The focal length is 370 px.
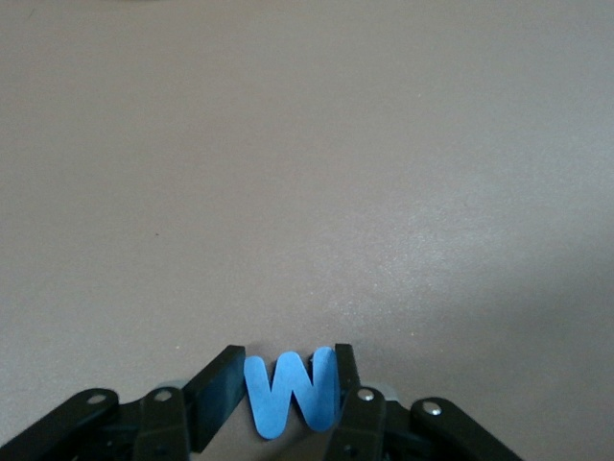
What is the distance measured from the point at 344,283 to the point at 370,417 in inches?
2.96

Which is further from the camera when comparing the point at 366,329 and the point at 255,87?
the point at 255,87

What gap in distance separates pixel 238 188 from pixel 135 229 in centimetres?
5.2

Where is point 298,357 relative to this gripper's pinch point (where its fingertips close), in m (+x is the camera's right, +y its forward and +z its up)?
(0.006, -0.012, 0.012)

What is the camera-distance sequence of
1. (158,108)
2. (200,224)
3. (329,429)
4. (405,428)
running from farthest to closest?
(158,108), (200,224), (329,429), (405,428)

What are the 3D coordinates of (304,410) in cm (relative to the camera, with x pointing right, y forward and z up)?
(-0.2, 14.6, -6.9)

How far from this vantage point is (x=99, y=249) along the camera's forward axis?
6.62 inches

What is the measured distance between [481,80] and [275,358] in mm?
203

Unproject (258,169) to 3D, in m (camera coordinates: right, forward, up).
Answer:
(-0.026, 0.191, 0.033)

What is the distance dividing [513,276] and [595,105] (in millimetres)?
135

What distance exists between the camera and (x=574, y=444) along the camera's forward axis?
15.8 cm

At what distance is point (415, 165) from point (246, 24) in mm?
135

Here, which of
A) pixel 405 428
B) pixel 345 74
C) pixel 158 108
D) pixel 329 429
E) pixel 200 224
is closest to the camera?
pixel 405 428

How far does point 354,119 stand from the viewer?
20.8 cm

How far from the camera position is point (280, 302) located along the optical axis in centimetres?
16.8

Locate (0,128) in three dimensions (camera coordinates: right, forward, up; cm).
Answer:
(-15.5, 18.5, 5.3)

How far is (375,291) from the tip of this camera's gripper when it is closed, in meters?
0.055

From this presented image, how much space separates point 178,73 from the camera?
208 millimetres

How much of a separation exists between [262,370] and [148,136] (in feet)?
0.428

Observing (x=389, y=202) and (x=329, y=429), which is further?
(x=389, y=202)

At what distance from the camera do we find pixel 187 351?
15.7cm

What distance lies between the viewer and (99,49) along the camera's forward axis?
209 millimetres

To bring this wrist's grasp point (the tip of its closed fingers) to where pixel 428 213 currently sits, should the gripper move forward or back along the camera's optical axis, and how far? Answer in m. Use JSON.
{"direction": "forward", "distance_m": 0.027}

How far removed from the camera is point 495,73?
231mm

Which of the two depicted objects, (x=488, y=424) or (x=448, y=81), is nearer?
(x=488, y=424)

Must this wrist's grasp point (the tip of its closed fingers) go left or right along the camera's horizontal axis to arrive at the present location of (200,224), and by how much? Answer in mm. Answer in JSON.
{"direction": "left", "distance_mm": 42}

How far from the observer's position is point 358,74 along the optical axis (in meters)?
0.220
